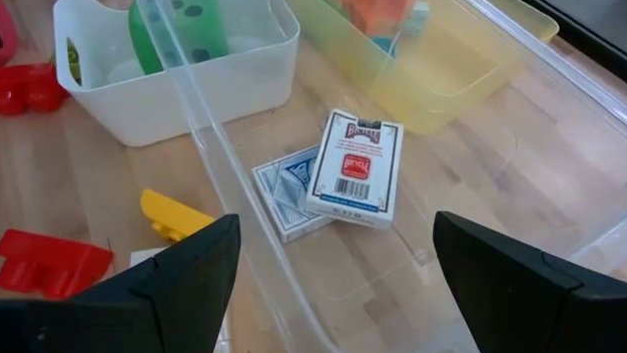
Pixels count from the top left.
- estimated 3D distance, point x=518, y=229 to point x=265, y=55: 263 mm
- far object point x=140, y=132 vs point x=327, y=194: point x=140, y=132
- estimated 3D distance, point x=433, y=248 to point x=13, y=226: 344 mm
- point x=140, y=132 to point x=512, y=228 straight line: 340 mm
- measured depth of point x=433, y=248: 267 mm
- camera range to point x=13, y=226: 264 mm
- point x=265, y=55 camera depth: 276 mm
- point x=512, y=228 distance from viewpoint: 280 mm
